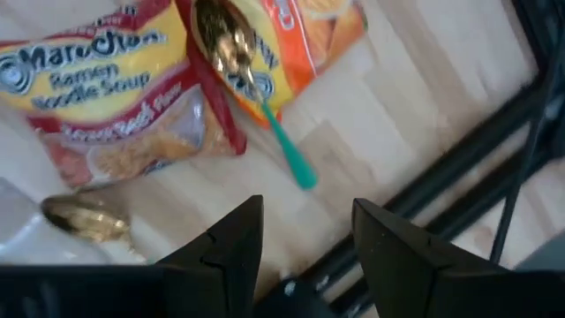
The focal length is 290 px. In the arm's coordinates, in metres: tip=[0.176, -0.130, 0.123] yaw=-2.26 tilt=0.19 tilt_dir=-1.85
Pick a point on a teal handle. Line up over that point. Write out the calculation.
Teal handle: pixel (264, 105)
Where the gripper would land: (265, 136)
Error right in the picture ≈ -0.004 m
Error up in the picture ≈ 0.028 m
Picture right, in the arm's axes = (cos(yaw), sin(yaw)) = (cos(-2.26), sin(-2.26)) = (-0.636, -0.772)
Picture up, in the arm's axes = (-sin(yaw), cos(yaw)) = (0.772, -0.636)
Move = error right · picture right + error up · picture up = -0.004 · (-0.636, -0.772) + 0.028 · (0.772, -0.636) = (0.024, -0.015) m
Goal = tip + move = (0.176, -0.130) + (0.024, -0.015) = (0.200, -0.145) m
Length of the move = √(0.024² + (-0.015)²) = 0.028 m
Lined up before the move (within 0.02 m)? 0.028 ≥ 0.02, so no
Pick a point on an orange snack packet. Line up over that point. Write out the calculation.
Orange snack packet: pixel (308, 26)
Where the gripper would land: (265, 136)
Error right in the picture ≈ 0.026 m
Error up in the picture ≈ 0.081 m
Picture right, in the arm's axes = (cos(yaw), sin(yaw)) = (cos(-2.26), sin(-2.26)) = (-0.636, -0.772)
Picture up, in the arm's axes = (-sin(yaw), cos(yaw)) = (0.772, -0.636)
Move = error right · picture right + error up · picture up = 0.026 · (-0.636, -0.772) + 0.081 · (0.772, -0.636) = (0.046, -0.072) m
Goal = tip + move = (0.176, -0.130) + (0.046, -0.072) = (0.222, -0.202) m
Length of the move = √(0.046² + (-0.072)²) = 0.085 m
Lined up before the move (within 0.02 m)? 0.085 ≥ 0.02, so no
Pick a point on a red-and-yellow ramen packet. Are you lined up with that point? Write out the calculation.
Red-and-yellow ramen packet: pixel (116, 88)
Where the gripper would land: (265, 136)
Error right in the picture ≈ -0.094 m
Error up in the picture ≈ 0.042 m
Picture right, in the arm's axes = (cos(yaw), sin(yaw)) = (cos(-2.26), sin(-2.26)) = (-0.636, -0.772)
Picture up, in the arm's axes = (-sin(yaw), cos(yaw)) = (0.772, -0.636)
Move = error right · picture right + error up · picture up = -0.094 · (-0.636, -0.772) + 0.042 · (0.772, -0.636) = (0.092, 0.046) m
Goal = tip + move = (0.176, -0.130) + (0.092, 0.046) = (0.268, -0.084) m
Length of the move = √(0.092² + 0.046²) = 0.103 m
Lined up (within 0.02 m)? 0.103 ≥ 0.02, so no
